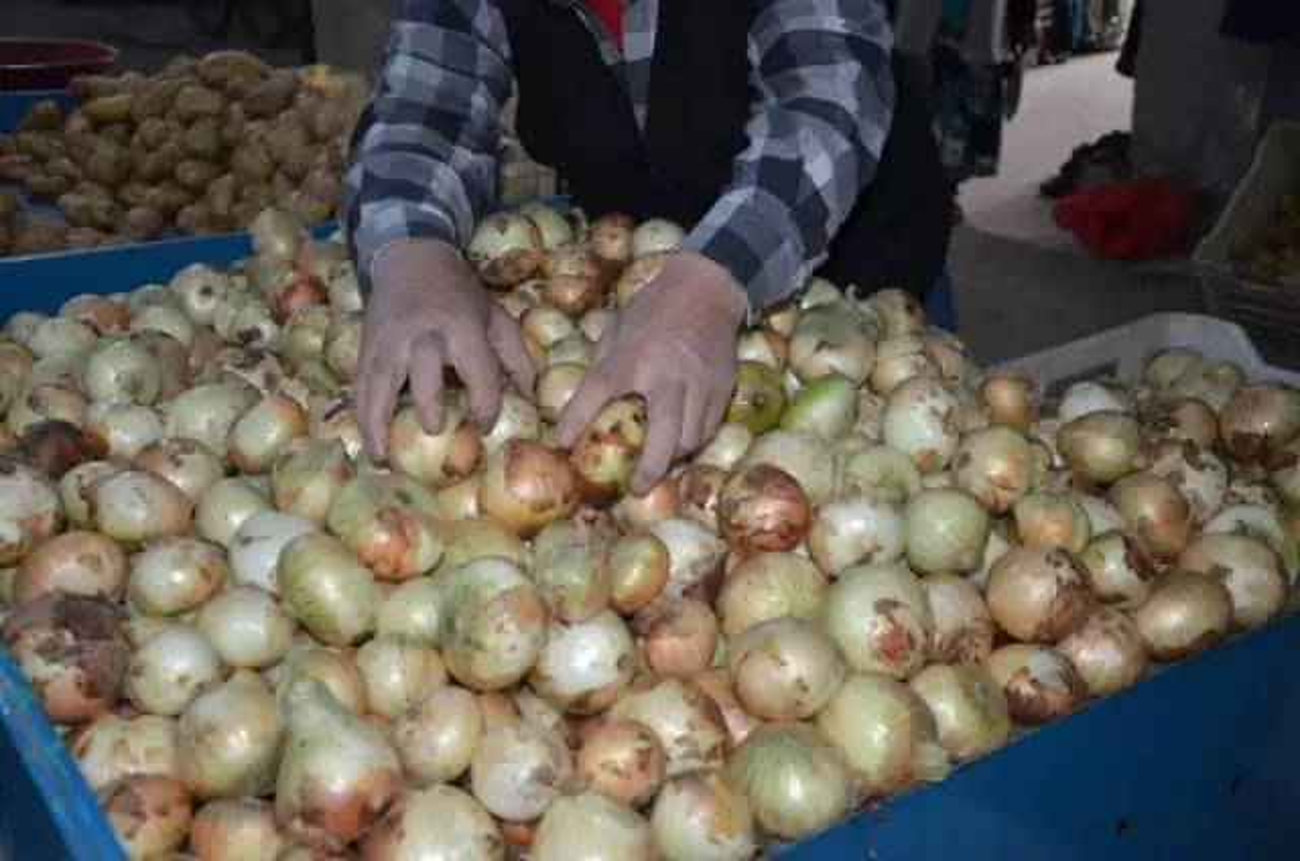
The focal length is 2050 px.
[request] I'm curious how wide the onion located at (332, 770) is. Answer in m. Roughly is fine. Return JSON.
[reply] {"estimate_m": 0.07}
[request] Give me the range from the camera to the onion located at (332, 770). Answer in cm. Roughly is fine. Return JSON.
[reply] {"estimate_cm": 113}
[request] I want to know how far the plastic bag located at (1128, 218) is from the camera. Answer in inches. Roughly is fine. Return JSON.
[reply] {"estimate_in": 165}
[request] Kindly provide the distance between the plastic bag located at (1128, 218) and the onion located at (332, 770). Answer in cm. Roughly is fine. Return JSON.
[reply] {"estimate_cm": 332}
